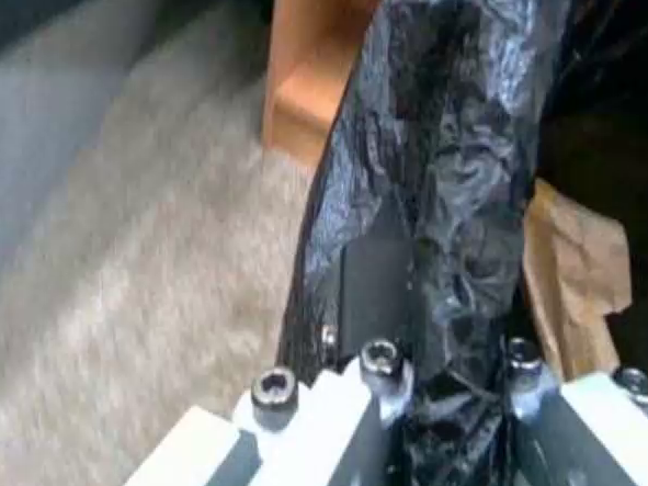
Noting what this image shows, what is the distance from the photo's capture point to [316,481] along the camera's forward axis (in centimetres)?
7.8

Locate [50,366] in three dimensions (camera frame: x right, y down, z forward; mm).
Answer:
(-238, 81, 489)

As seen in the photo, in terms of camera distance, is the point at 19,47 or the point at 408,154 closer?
the point at 408,154

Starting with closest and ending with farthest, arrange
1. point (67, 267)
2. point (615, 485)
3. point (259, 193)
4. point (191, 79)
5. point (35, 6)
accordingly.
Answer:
point (615, 485), point (35, 6), point (67, 267), point (259, 193), point (191, 79)

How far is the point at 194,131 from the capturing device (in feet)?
2.396

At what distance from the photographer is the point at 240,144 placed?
735mm

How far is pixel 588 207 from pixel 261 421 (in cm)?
19.1

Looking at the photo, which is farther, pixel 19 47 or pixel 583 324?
pixel 19 47

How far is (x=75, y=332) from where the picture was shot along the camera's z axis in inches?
20.22

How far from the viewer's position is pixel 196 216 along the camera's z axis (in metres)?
0.635

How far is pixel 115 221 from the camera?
60.5cm

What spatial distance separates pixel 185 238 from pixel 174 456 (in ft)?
1.797

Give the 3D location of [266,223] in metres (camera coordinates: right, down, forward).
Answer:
(-0.067, -0.018, 0.654)

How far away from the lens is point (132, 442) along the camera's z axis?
0.463 m

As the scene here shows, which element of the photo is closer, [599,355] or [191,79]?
[599,355]

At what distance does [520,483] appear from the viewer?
0.099 metres

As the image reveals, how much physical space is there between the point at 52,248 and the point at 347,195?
0.508m

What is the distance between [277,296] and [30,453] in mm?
249

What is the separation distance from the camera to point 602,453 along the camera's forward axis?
0.252 ft

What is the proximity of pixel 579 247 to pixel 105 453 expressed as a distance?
38.7cm

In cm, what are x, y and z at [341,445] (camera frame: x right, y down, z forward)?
(0.3, 2.3, 8.4)

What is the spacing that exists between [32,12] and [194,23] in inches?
19.15

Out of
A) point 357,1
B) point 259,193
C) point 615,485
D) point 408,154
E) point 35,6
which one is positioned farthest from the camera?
point 357,1
